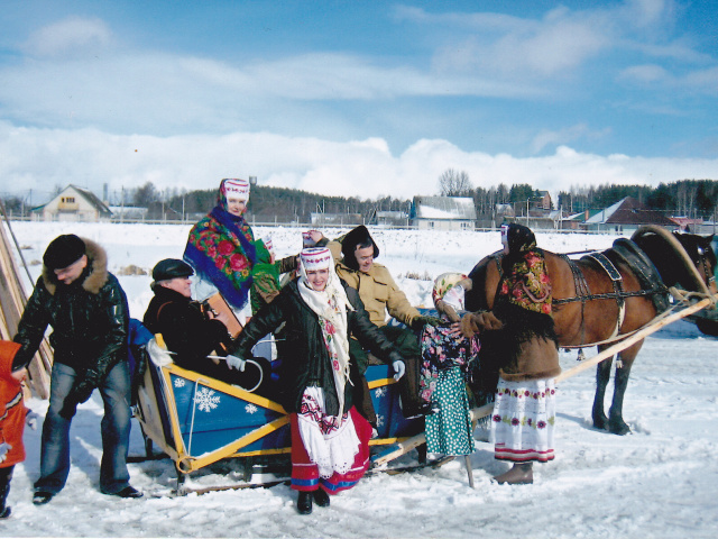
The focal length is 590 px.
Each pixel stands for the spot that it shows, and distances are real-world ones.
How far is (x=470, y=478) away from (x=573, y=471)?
95 centimetres

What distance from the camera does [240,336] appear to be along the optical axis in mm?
3879

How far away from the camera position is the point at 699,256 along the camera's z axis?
6.06m

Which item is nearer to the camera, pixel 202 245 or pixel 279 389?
pixel 279 389

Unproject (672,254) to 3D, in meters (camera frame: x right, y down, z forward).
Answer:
(3.13, -0.15, 5.85)

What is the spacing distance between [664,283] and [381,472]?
3541 millimetres

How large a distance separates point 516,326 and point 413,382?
33.4 inches

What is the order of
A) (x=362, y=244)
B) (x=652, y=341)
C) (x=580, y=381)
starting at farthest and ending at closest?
(x=652, y=341), (x=580, y=381), (x=362, y=244)

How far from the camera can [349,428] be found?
3.95 metres

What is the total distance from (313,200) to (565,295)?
6385 cm

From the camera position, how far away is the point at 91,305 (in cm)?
383

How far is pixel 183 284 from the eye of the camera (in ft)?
14.0

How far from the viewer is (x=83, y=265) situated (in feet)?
12.6

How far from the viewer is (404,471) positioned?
4.45 metres

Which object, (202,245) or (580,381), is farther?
(580,381)

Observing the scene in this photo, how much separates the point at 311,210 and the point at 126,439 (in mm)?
59731

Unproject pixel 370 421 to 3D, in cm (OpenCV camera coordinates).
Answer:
(8, 104, 402)

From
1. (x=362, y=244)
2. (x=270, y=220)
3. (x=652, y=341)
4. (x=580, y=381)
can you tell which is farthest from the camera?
(x=270, y=220)

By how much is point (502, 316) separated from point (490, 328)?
15 cm

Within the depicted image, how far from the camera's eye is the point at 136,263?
16.3m

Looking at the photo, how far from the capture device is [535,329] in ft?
13.8

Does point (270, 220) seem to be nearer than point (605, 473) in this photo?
No

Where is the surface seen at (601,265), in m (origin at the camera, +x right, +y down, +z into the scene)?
(2.29, -0.04, 5.53)
